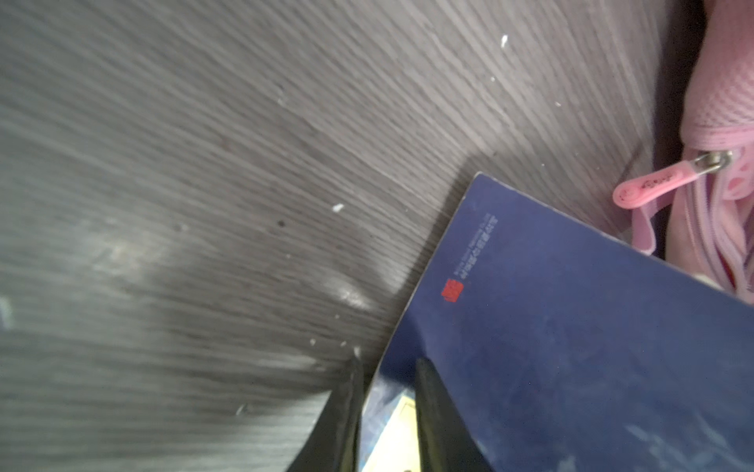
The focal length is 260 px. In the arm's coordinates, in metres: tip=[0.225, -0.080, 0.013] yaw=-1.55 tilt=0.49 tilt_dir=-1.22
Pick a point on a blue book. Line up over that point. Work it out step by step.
Blue book: at (642, 377)
Spot straight below the gripper: (382, 379)
Error right in the picture ≈ 0.049 m
Error up in the picture ≈ 0.022 m
Picture right, in the arm's axes = (cos(yaw), sin(yaw)) = (cos(-1.55), sin(-1.55)) = (0.021, -1.000)
Picture up, in the arm's axes = (-sin(yaw), cos(yaw)) = (1.000, 0.021)
Move = error right * picture right + error up * picture up = 0.049 * (0.021, -1.000) + 0.022 * (1.000, 0.021) = (0.023, -0.049) m
Goal = tip + move = (0.225, -0.080) + (0.023, -0.049) = (0.248, -0.129) m
Length of the move = sqrt(0.023^2 + (-0.049)^2) = 0.054 m
Lined up to begin with (within 0.02 m)? 0.054 >= 0.02, so no
